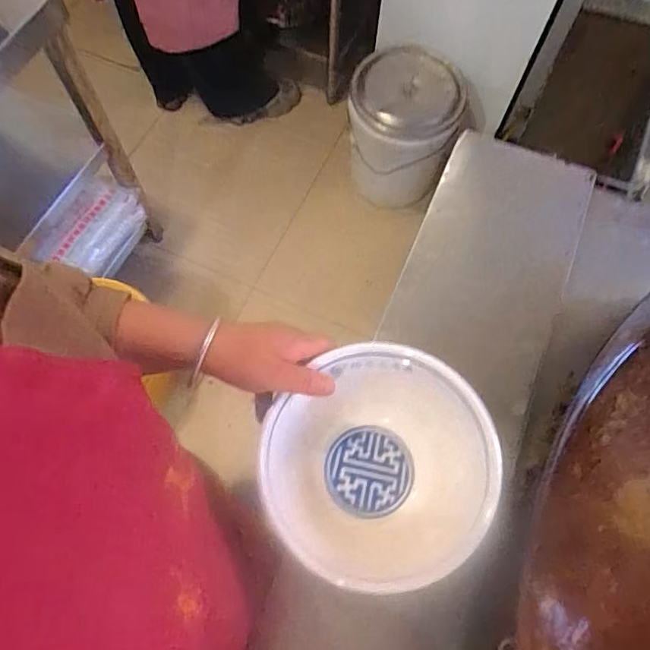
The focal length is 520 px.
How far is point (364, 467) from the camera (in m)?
0.418
